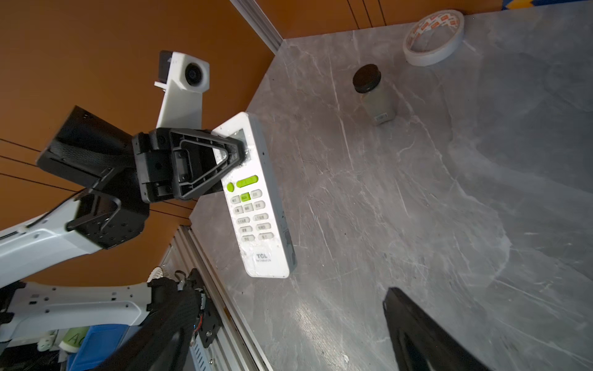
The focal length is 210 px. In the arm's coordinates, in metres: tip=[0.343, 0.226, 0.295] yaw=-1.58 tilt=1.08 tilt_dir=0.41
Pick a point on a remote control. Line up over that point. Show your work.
Remote control: at (256, 208)
Spot straight below the gripper: (406, 294)
Offset right in the picture ≈ -0.062 m
Offset up in the picture ≈ 0.064 m
Picture right, in the arm's axes = (cos(yaw), sin(yaw)) = (cos(-1.58), sin(-1.58)) = (-0.009, -1.000)
Picture up, in the arm's axes = (-sin(yaw), cos(yaw)) = (1.000, -0.009)
Move = offset right · picture right + offset up · picture up = -0.062 · (-0.009, -1.000) + 0.064 · (1.000, -0.009) = (0.065, 0.061) m
New position = tip + move = (0.343, 0.226) + (0.065, 0.061) = (0.408, 0.287) m
Length of the move = √(0.065² + 0.061²) = 0.089 m
Lined up already (within 0.02 m)? 0.089 ≥ 0.02, so no
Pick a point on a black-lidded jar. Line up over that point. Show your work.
Black-lidded jar: at (372, 93)
Spot straight below the gripper: (406, 294)
Offset right in the picture ≈ 0.030 m, after correcting for the viewing angle (in raw pixels, the point is left of the landing spot)
Offset up in the picture ≈ 0.274 m
Picture right, in the arm's axes = (cos(yaw), sin(yaw)) = (cos(-1.58), sin(-1.58)) = (-0.009, -1.000)
Picture up, in the arm's axes = (-sin(yaw), cos(yaw)) = (1.000, -0.009)
Move = offset right · picture right + offset up · picture up = 0.030 · (-0.009, -1.000) + 0.274 · (1.000, -0.009) = (0.274, -0.032) m
New position = tip + move = (0.343, 0.226) + (0.274, -0.032) = (0.617, 0.194) m
Length of the move = √(0.274² + (-0.032)²) = 0.276 m
Lined up already (within 0.02 m)? 0.276 ≥ 0.02, so no
